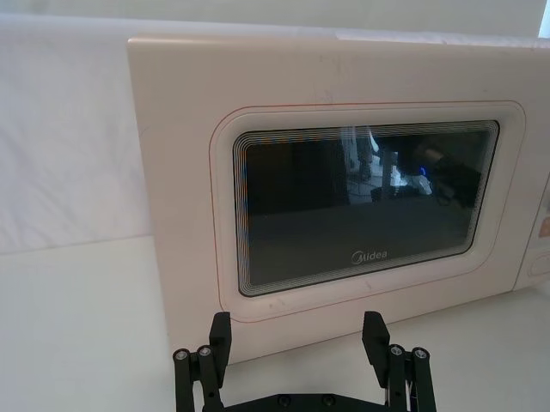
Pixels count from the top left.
Measured from the camera, the farther of the point at (x=219, y=48) and the point at (x=404, y=257) is the point at (x=404, y=257).
Measured from the camera, the farther of the point at (x=210, y=100) and the point at (x=357, y=385) is the point at (x=357, y=385).
The distance from the camera to the point at (x=526, y=65) is 10 in.
The z-distance from the camera to the point at (x=437, y=167) is 11 in.
